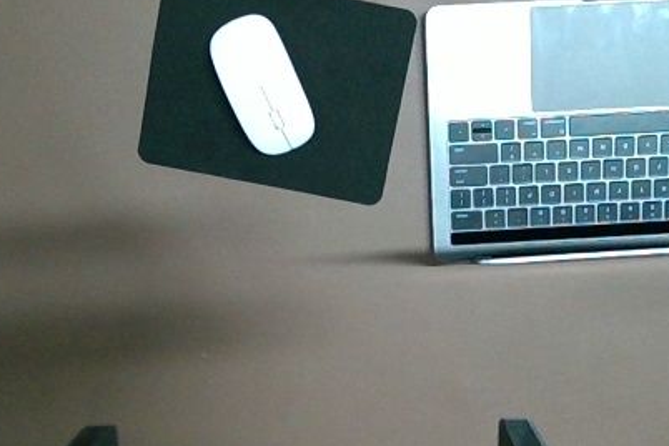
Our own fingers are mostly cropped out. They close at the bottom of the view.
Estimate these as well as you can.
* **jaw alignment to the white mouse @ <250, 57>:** Left: 7cm; up: 14cm
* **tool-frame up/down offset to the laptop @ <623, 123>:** Up: 9cm
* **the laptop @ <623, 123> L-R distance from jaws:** Right: 23cm
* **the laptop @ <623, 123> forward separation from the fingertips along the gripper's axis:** 37cm
